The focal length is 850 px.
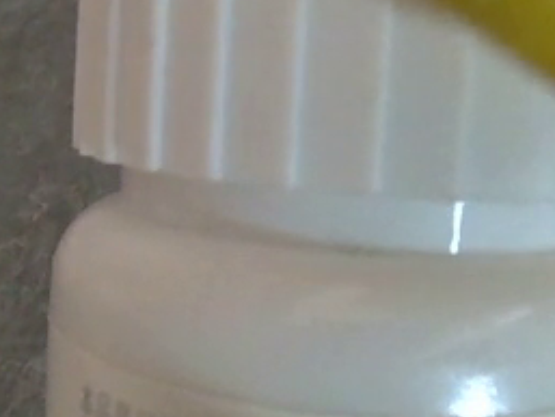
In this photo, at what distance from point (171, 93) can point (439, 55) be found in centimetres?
1.7

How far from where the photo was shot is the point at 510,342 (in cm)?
5.2

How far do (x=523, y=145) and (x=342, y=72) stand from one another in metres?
0.012

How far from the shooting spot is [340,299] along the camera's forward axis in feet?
0.170

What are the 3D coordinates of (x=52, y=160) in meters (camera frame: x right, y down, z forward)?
(-0.103, -0.022, 0.396)

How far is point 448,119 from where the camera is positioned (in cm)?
5.1

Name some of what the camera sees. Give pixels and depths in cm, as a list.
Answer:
- white pill bottle (348,402): 5.0 cm

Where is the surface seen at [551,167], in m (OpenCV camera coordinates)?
(0.017, -0.003, 0.053)

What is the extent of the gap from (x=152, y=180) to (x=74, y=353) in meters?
0.013

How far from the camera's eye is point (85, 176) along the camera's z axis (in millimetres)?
389

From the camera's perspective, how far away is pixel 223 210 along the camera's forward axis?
0.056m

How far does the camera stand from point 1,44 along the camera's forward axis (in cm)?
47.1

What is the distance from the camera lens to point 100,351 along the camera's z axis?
0.057 meters

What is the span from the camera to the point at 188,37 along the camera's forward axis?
2.09 inches
